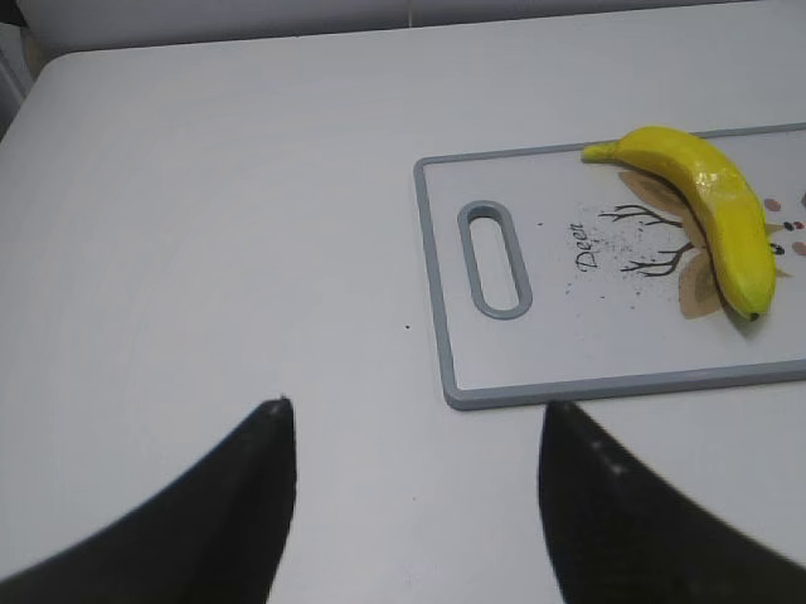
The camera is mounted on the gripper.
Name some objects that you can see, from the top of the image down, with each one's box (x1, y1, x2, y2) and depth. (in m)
white cutting board: [414, 125, 806, 409], 0.415 m
yellow banana: [582, 126, 776, 321], 0.416 m

